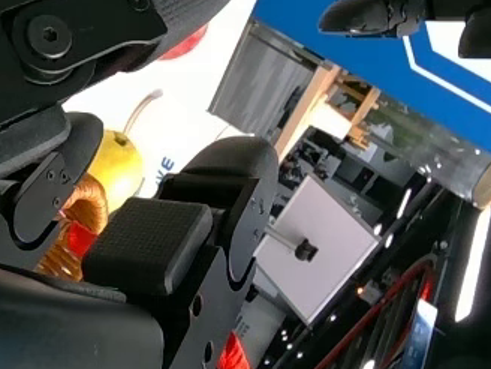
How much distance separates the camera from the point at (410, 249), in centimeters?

552

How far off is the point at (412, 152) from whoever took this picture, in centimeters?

181

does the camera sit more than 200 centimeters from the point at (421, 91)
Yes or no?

no

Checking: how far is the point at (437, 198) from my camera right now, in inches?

214

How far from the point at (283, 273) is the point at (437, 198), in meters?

3.86

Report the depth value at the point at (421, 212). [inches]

215

